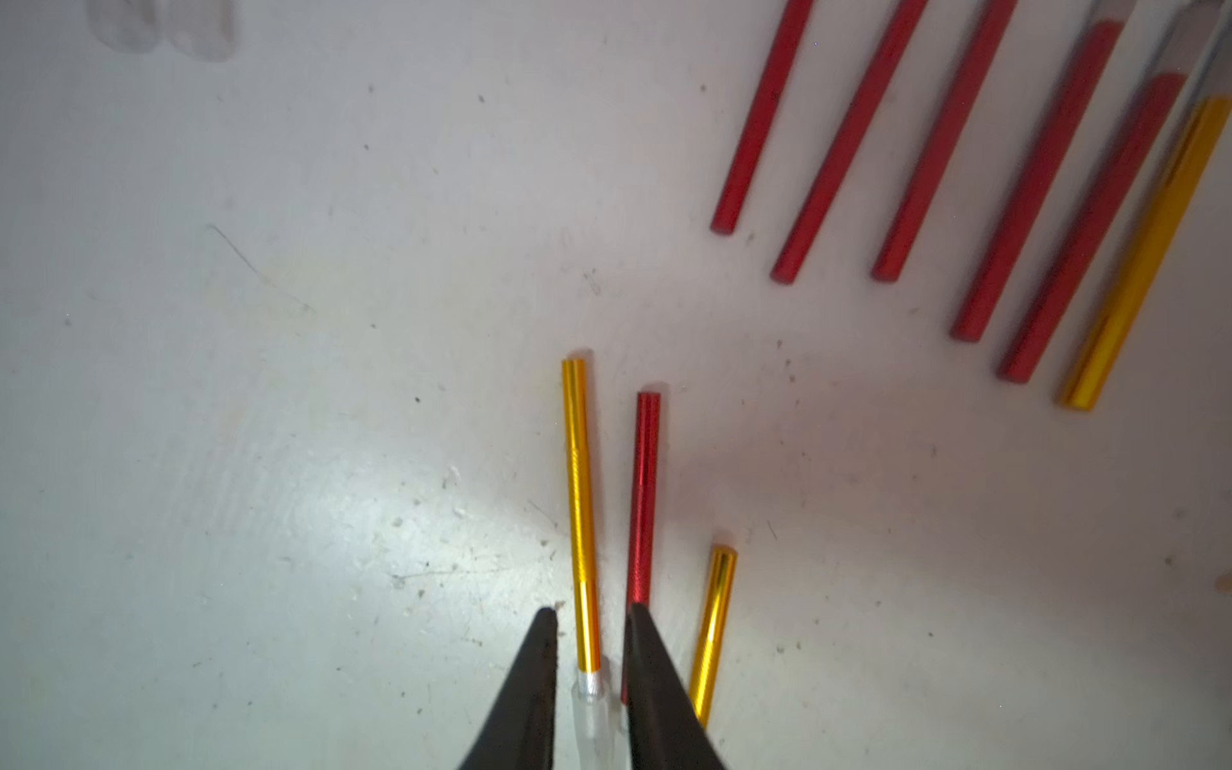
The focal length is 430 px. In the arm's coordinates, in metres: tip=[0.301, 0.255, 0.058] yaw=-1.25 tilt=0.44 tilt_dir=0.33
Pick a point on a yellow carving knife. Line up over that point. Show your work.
Yellow carving knife: pixel (579, 498)
Where the gripper would land: (598, 546)
Gap right in the picture ≈ -0.007 m
Gap up in the picture ≈ 0.015 m
Picture right, in the arm's axes = (cos(yaw), sin(yaw)) = (cos(-1.25), sin(-1.25)) = (0.315, -0.949)
Picture up, in the arm's axes = (-sin(yaw), cos(yaw)) = (0.949, 0.315)
Move = gap right × picture right + gap up × picture up = -0.007 × (0.315, -0.949) + 0.015 × (0.949, 0.315) = (0.012, 0.011) m
Goal = tip + move = (0.301, 0.255) + (0.012, 0.011) = (0.313, 0.266) m
Distance to move = √(0.012² + 0.011²) = 0.016 m
Lined up to begin with (within 0.02 m)? 0.016 < 0.02, so yes
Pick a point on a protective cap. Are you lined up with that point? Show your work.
Protective cap: pixel (591, 723)
Where the gripper would land: (598, 546)
Gap right in the picture ≈ -0.002 m
Gap up in the picture ≈ -0.059 m
Picture right, in the arm's axes = (cos(yaw), sin(yaw)) = (cos(-1.25), sin(-1.25)) = (0.315, -0.949)
Picture up, in the arm's axes = (-sin(yaw), cos(yaw)) = (0.949, 0.315)
Move = gap right × picture right + gap up × picture up = -0.002 × (0.315, -0.949) + (-0.059) × (0.949, 0.315) = (-0.057, -0.017) m
Goal = tip + move = (0.301, 0.255) + (-0.057, -0.017) = (0.244, 0.238) m
Distance to move = √((-0.057)² + (-0.017)²) = 0.059 m
Lined up (within 0.02 m)? 0.059 ≥ 0.02, so no
